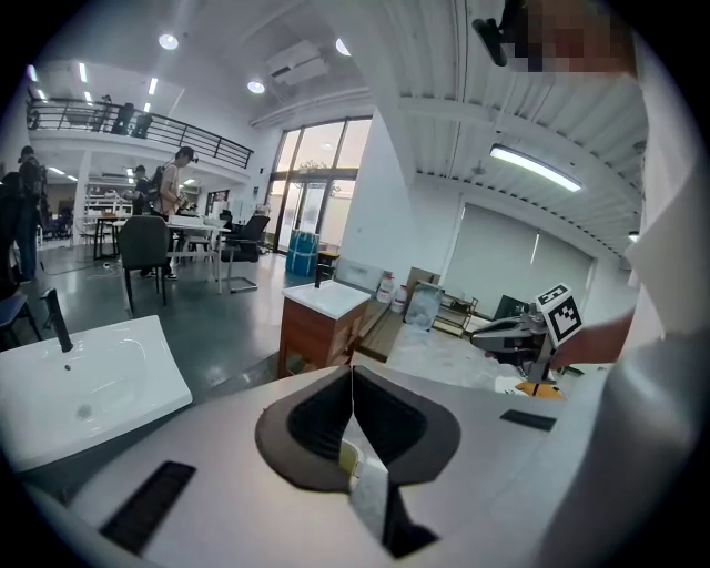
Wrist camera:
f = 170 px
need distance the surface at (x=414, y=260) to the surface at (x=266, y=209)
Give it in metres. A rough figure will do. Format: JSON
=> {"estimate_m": 4.5}
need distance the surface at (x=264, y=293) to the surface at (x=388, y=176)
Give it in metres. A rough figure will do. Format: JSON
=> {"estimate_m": 3.4}
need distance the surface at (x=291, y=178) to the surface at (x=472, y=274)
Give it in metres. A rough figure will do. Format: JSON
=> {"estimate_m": 5.6}
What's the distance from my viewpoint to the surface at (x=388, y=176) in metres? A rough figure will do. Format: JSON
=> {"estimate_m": 3.2}
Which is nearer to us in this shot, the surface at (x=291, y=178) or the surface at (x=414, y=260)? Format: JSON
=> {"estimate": "surface at (x=414, y=260)"}
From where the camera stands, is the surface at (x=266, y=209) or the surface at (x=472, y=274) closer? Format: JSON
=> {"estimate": "surface at (x=472, y=274)"}
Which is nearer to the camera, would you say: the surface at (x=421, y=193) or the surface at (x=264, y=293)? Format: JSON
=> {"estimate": "surface at (x=264, y=293)"}
